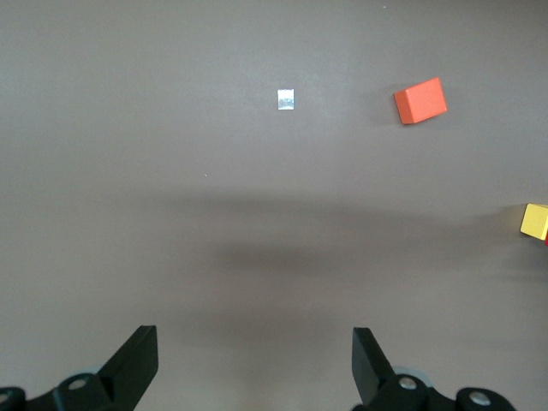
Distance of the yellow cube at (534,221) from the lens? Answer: 526 millimetres
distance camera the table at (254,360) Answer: 607 millimetres
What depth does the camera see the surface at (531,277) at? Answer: 570 millimetres
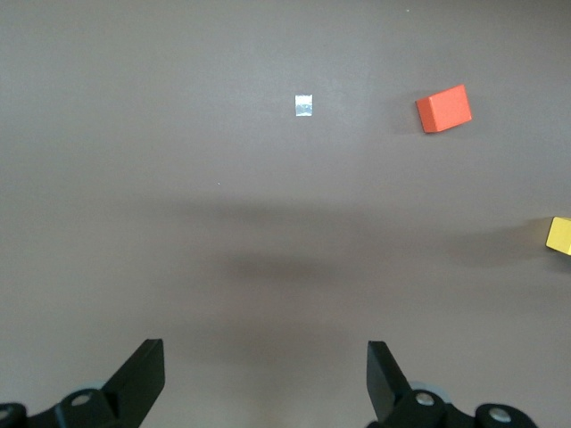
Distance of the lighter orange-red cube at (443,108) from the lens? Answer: 461 millimetres
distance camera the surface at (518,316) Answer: 579 millimetres
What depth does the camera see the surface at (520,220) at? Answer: 543 millimetres
